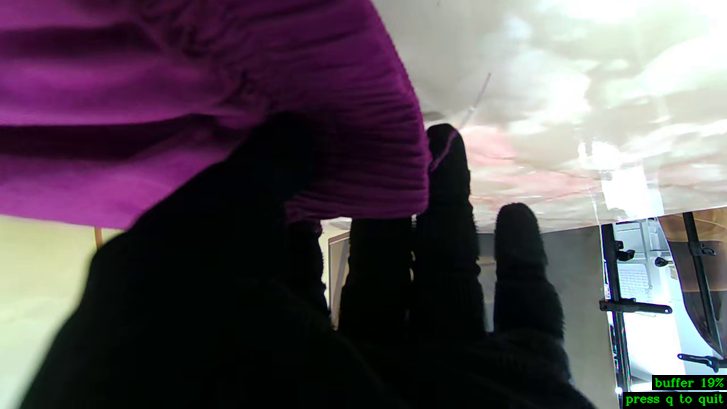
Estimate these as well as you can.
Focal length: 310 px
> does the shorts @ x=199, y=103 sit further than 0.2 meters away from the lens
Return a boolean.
false
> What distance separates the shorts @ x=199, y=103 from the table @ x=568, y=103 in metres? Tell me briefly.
Straight line: 0.13 meters.
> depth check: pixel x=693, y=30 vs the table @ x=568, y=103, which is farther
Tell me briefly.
the table @ x=568, y=103
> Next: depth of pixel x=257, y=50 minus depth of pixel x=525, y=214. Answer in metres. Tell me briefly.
Close to -0.05 meters.
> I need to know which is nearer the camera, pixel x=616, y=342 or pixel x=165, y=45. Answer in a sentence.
That's pixel x=165, y=45.
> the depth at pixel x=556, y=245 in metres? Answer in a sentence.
It's about 0.60 meters away.
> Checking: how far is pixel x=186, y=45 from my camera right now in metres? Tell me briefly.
0.08 meters, roughly.
